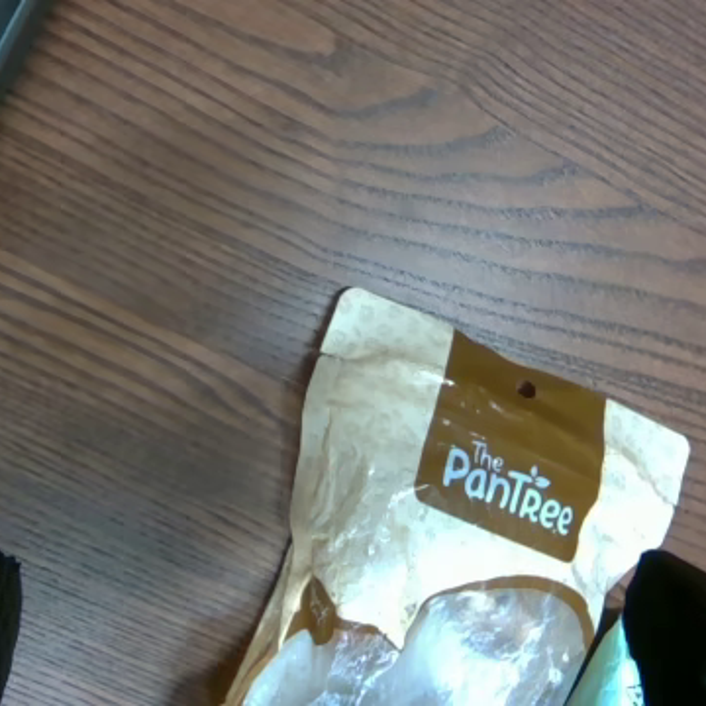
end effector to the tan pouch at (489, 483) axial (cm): 10.4
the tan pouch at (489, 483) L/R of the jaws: right
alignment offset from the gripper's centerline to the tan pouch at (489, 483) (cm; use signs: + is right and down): (6.0, 6.2)
